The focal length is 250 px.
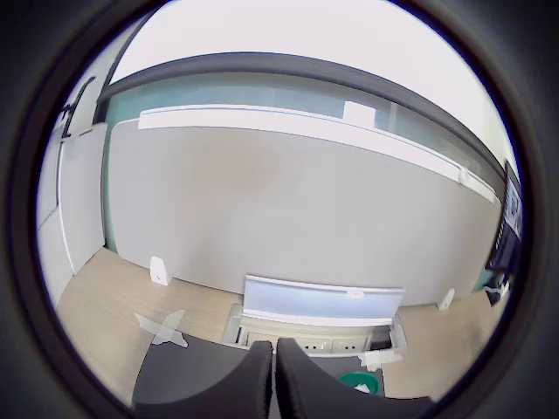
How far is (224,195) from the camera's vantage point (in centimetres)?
36.8

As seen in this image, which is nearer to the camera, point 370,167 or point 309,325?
point 370,167

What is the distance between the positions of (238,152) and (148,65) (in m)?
0.276

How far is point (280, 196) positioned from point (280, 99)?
0.157 meters

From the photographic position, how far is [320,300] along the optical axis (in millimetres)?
413

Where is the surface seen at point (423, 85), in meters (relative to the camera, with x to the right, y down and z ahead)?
(0.228, -0.211, 0.255)

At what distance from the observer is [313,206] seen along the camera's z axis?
36.4cm

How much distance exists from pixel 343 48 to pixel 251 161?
23.3 centimetres

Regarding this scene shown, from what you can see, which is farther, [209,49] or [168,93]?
[168,93]

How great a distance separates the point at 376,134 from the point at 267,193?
184 millimetres

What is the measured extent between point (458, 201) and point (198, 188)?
0.464m

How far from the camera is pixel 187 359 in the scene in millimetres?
282

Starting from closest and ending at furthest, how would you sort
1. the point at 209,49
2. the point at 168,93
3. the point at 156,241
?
the point at 209,49
the point at 168,93
the point at 156,241

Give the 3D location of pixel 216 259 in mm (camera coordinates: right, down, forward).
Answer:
(-115, 75, 416)

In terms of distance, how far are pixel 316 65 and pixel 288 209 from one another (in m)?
0.227

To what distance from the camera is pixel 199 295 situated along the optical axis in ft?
1.438

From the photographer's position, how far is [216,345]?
0.330 metres

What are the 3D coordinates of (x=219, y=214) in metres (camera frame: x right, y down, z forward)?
(-0.097, -0.003, 0.381)

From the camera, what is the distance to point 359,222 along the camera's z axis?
368 millimetres

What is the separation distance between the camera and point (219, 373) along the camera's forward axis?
274mm

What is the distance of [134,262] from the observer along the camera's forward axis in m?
0.446

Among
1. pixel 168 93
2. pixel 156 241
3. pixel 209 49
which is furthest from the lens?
pixel 156 241

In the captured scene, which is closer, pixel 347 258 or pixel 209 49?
pixel 209 49
